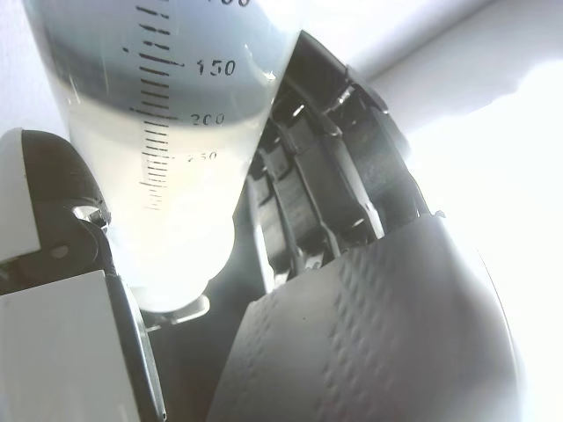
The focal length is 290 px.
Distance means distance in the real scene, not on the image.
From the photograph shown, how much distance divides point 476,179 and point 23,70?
46.2cm

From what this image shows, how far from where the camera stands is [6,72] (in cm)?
25.0

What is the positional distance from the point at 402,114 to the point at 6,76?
419 mm

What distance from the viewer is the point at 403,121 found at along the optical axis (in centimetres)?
37.6

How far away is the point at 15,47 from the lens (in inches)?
8.95

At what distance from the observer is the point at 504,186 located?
30.9 cm

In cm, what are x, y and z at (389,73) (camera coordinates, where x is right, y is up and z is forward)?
(11.9, 20.4, 39.1)

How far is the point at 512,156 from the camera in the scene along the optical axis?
0.304 meters

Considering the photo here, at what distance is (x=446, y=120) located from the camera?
0.342 meters

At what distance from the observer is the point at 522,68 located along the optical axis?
294 millimetres

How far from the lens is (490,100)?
0.313m

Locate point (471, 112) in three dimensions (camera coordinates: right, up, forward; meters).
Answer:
(0.191, 0.126, 0.325)

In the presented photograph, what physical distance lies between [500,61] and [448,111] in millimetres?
68

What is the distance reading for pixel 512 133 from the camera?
11.92 inches

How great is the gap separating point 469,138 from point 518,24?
0.122 meters

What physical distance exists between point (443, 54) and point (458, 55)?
0.061ft

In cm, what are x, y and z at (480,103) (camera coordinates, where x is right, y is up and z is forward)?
(19.9, 13.4, 31.9)
